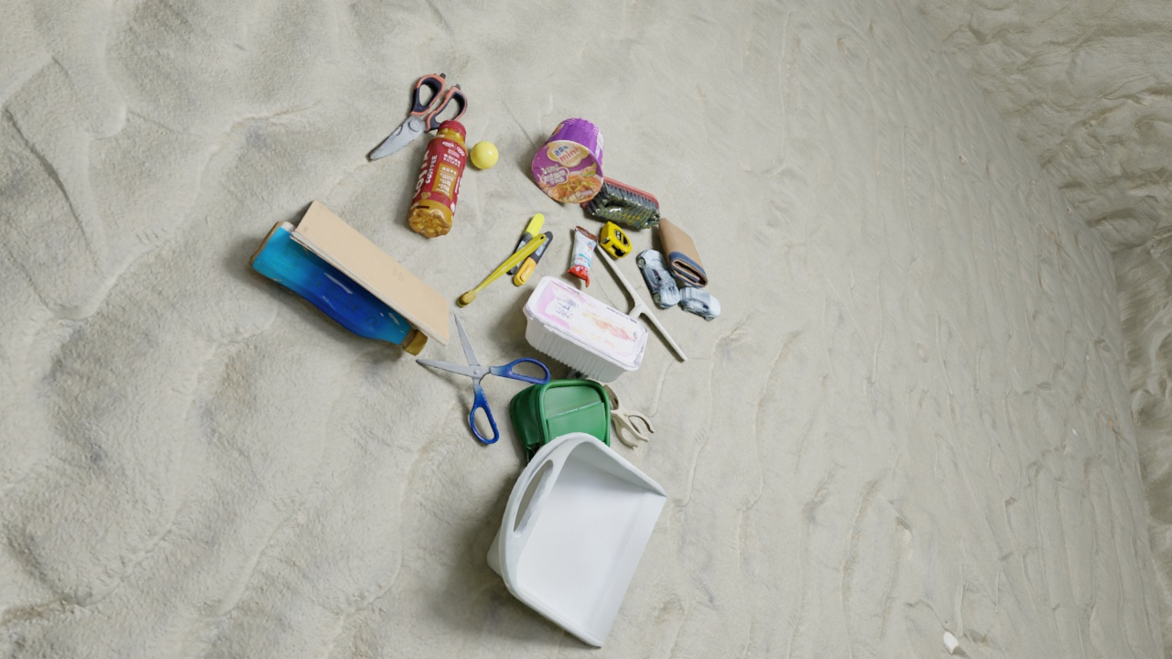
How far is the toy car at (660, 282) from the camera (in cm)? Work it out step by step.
Edges: (645, 249), (671, 307)
Real size across the view ~ 10.4 cm
Apparent size = sqrt((671 - 645)**2 + (307 - 249)**2) = 64 px
Focal length ~ 840 px
Depth = focal length * real size / apparent size = 840 * 10.4 / 64 = 136.5 cm
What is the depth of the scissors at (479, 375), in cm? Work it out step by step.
Edges: (454, 313), (539, 384)
Real size across the view ~ 14.0 cm
Apparent size = sqrt((539 - 454)**2 + (384 - 313)**2) = 111 px
Depth = focal length * real size / apparent size = 840 * 14.0 / 111 = 105.9 cm
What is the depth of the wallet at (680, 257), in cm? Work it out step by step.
Edges: (665, 218), (692, 286)
Real size across the view ~ 12.5 cm
Apparent size = sqrt((692 - 665)**2 + (286 - 218)**2) = 73 px
Depth = focal length * real size / apparent size = 840 * 12.5 / 73 = 143.8 cm
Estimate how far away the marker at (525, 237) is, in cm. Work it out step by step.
Edges: (541, 213), (508, 274)
Real size across the view ~ 10.2 cm
Apparent size = sqrt((541 - 508)**2 + (274 - 213)**2) = 69 px
Depth = focal length * real size / apparent size = 840 * 10.2 / 69 = 124.2 cm
